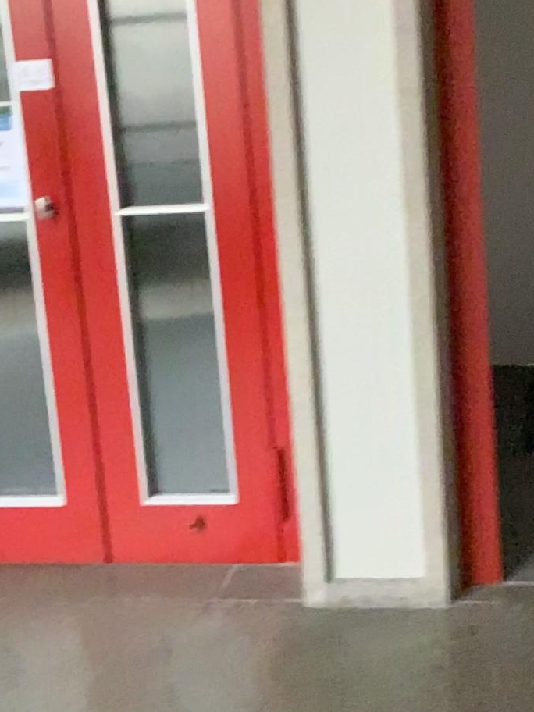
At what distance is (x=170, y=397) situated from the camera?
3.74 metres

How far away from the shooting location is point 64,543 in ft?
12.5

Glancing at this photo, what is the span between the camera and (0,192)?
3594 mm

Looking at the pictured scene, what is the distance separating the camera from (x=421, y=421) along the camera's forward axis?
3.31m

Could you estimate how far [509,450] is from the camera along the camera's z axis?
450cm

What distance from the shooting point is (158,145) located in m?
3.49

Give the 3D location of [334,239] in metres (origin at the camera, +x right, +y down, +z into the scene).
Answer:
(0.17, -0.30, 3.17)

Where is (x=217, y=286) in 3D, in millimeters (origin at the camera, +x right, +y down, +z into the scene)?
(-139, -196, 3480)

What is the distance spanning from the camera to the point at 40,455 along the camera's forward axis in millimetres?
3780

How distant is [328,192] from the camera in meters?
3.15

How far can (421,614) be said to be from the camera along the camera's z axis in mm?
3334

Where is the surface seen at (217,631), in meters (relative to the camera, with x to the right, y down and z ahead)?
(-0.13, 0.72, 3.34)
